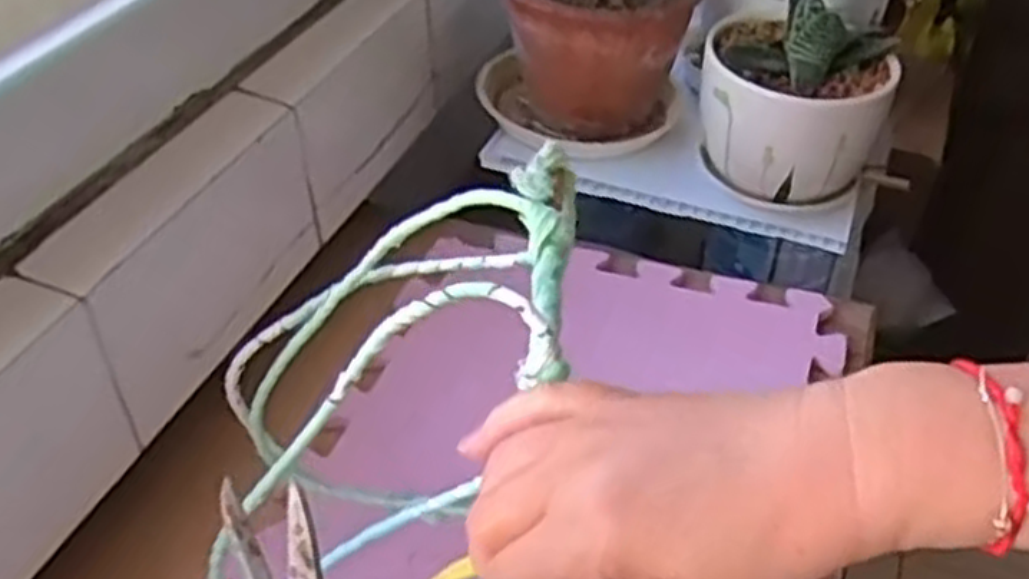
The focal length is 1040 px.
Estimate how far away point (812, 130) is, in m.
0.753
